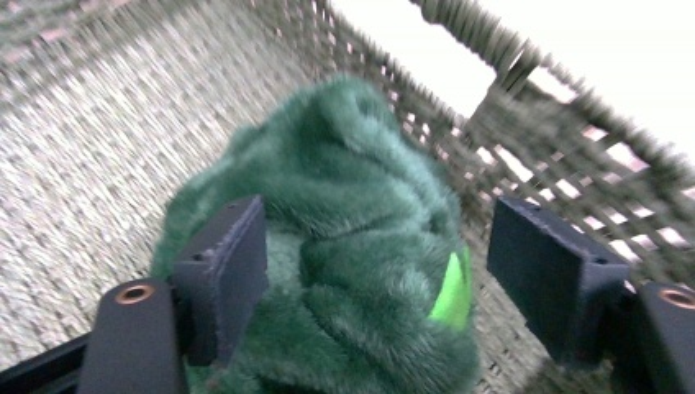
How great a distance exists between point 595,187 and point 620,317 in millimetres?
59

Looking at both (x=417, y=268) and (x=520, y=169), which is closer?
(x=417, y=268)

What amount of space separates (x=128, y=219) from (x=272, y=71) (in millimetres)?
121

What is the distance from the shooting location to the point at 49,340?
0.173 meters

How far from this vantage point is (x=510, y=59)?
3.89 inches

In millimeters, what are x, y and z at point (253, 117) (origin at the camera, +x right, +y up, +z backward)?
(-57, 48, -215)

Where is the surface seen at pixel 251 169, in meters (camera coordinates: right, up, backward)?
(-0.032, 0.009, -0.120)

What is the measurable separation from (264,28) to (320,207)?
172mm

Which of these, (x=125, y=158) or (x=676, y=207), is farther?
(x=125, y=158)

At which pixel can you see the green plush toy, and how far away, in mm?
[328,247], 112 mm

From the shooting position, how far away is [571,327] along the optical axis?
0.068 m

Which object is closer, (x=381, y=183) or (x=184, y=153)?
(x=381, y=183)

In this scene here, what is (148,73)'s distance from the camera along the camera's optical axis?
223 millimetres

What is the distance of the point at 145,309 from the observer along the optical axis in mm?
57

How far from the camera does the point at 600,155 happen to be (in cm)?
9.8

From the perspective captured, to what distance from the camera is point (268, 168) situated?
125 millimetres

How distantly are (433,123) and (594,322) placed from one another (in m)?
0.105

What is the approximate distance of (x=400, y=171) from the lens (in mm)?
119
